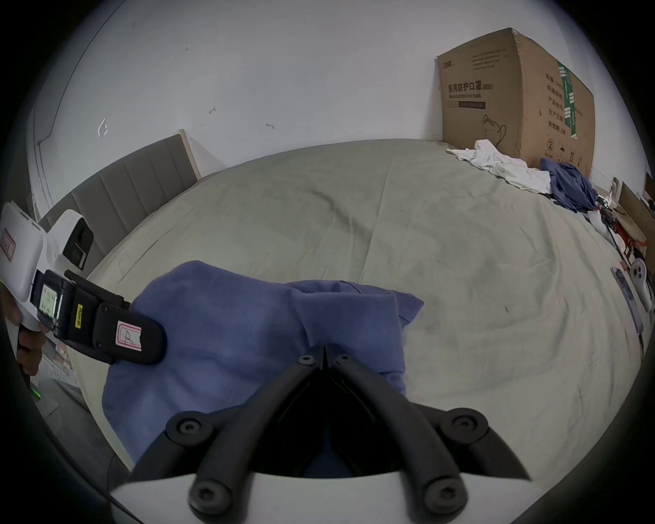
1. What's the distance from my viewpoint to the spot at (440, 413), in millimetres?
Estimated at 49 millimetres.
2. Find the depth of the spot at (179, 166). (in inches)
33.2 inches or so.
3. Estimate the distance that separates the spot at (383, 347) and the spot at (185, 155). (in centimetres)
Somewhere around 140.7 centimetres.
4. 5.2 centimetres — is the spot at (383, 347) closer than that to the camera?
no
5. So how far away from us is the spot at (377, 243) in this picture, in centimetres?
Looks like 20.0 centimetres.
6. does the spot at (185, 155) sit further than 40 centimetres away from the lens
yes
